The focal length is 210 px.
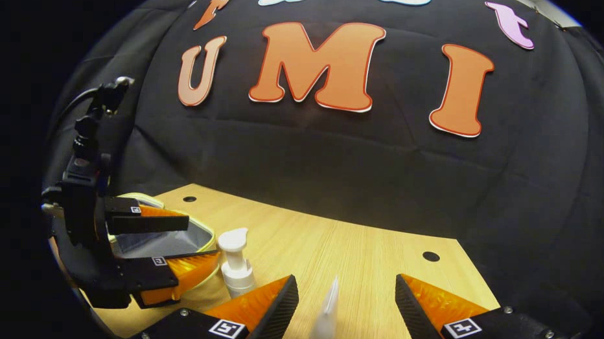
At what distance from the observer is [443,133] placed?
425 mm

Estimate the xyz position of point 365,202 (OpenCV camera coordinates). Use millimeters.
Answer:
(180, 106, 568)

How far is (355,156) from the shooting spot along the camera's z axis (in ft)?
1.743

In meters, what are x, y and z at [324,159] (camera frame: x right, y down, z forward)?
(0.061, -0.031, 0.567)

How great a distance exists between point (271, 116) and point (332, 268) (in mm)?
474

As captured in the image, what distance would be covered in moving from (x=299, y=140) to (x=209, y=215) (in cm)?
38.0

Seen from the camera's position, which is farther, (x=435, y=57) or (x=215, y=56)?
(x=215, y=56)

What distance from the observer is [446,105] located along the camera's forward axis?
1.303 feet

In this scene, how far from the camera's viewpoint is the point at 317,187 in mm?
605

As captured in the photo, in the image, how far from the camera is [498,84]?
311 mm

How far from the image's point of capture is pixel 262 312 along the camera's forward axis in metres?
0.087

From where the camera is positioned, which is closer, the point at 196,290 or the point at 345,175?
the point at 196,290

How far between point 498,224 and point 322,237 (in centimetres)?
58.3

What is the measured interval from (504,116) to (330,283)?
64.7 centimetres

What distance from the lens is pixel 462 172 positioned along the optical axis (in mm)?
433

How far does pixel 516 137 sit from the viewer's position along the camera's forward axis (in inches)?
13.03

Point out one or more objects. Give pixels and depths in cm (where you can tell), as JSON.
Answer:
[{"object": "pump bottle", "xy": [236, 262], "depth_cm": 22.3}, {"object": "wooden table", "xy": [368, 259], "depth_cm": 42.2}, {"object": "suitcase", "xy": [151, 243]}, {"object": "tube", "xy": [324, 311]}]

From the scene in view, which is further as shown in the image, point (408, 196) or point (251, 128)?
point (251, 128)
